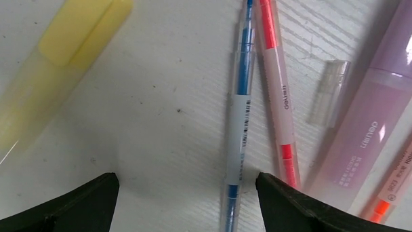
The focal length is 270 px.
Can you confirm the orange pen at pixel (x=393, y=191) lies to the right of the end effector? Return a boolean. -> True
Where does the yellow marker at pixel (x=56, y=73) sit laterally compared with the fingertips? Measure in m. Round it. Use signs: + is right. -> -0.06
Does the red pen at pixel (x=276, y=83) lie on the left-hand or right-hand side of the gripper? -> right
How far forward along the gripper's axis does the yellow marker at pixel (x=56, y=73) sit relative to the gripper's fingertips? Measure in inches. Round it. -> 1
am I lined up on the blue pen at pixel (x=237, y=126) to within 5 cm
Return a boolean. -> True
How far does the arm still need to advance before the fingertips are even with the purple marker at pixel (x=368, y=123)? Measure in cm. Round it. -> 1
